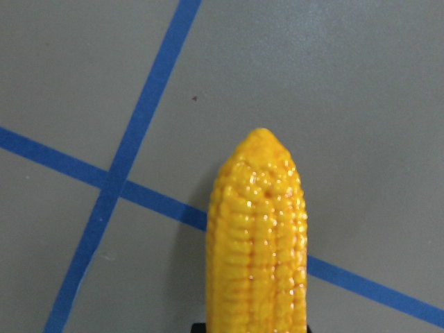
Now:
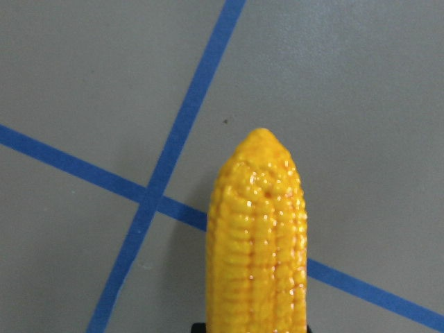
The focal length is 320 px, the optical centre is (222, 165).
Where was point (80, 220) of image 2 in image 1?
[36, 207]
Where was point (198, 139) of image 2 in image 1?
[165, 119]
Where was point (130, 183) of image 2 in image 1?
[90, 166]
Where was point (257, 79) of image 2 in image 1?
[229, 52]
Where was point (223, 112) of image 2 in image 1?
[192, 89]
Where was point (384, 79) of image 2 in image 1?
[368, 54]
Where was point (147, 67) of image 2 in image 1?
[108, 38]
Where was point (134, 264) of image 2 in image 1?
[96, 255]
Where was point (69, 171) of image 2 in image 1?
[23, 153]
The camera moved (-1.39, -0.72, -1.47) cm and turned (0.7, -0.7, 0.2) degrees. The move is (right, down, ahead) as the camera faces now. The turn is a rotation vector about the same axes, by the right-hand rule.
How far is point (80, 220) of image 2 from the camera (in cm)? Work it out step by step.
Same point in image 1: (36, 207)
Lens distortion: small
Corrected for the turn = (36, 207) rotated by (-0.7, 0.7, -0.2) degrees = (41, 211)
Shift in x = 41 - 80 = -39 px
Pixels from centre = 41 - 222 = -181 px
Depth = (focal length × move right - pixels from centre × move ahead) / shift = (320 × (-1.39) - (-181) × (-1.47)) / (-39) = (-444.8 - 266.07) / (-39) = -710.87 / (-39) = 18.2 cm
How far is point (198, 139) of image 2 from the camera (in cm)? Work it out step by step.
Same point in image 1: (165, 119)
Lens distortion: small
Corrected for the turn = (165, 119) rotated by (-0.7, 0.7, -0.2) degrees = (169, 123)
Shift in x = 169 - 198 = -29 px
Pixels from centre = 169 - 222 = -53 px
Depth = (focal length × move right - pixels from centre × move ahead) / shift = (320 × (-1.39) - (-53) × (-1.47)) / (-29) = (-444.8 - 77.91) / (-29) = -522.71 / (-29) = 18.0 cm
